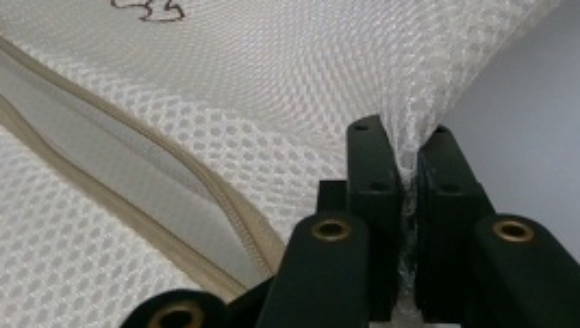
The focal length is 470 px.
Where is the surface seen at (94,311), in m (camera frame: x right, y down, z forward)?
(-0.046, 0.035, 0.123)

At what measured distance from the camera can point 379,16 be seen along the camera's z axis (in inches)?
6.23

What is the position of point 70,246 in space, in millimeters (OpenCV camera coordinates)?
(-62, 23, 145)

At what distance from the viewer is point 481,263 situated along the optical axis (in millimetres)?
66

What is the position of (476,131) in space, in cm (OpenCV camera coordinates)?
(8.0, -1.4, 19.2)

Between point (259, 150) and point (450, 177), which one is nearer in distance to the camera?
point (450, 177)

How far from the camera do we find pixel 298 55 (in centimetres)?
18.2

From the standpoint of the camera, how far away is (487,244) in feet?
0.22

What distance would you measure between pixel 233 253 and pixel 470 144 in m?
0.11

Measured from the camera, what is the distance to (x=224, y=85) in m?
0.19

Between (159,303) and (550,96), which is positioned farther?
(550,96)

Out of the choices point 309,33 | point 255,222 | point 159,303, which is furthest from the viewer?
point 309,33

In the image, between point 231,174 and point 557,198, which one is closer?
point 231,174

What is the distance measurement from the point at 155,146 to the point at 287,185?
62 mm

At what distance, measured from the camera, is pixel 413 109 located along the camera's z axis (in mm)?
102

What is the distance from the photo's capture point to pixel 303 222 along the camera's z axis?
0.07 meters

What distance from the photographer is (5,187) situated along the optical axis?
176mm

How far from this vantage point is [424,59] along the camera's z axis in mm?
118

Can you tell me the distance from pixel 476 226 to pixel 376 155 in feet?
0.09

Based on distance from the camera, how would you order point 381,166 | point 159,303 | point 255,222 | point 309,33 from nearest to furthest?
point 159,303, point 381,166, point 255,222, point 309,33

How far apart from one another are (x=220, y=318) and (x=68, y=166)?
0.435 feet

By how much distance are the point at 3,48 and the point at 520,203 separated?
21.8cm

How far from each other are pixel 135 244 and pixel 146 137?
43mm
